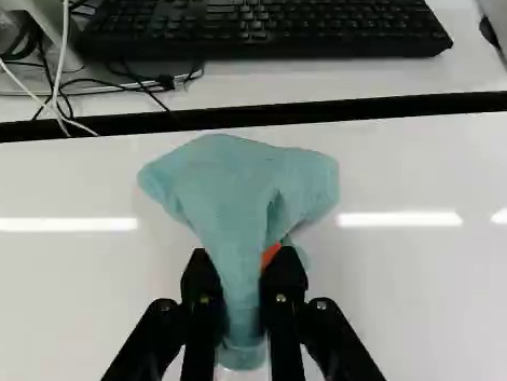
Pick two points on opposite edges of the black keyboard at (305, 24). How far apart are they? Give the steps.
True size ≈ 43.0 cm
Edges: (86, 27), (439, 23)
Size in the image = √((439 − 86)² + (27 − 23)²) = 353 px
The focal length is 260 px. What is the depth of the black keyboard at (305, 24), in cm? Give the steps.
Depth = focal length × true size ÷ size in the image = 260 × 43.0 ÷ 353 = 31.7 cm
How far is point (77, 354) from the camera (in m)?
0.205
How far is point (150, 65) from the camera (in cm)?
31.5
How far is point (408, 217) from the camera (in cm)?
23.7
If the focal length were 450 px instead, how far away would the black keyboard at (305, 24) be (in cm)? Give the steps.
Depth = focal length × true size ÷ size in the image = 450 × 43.0 ÷ 353 = 54.8 cm
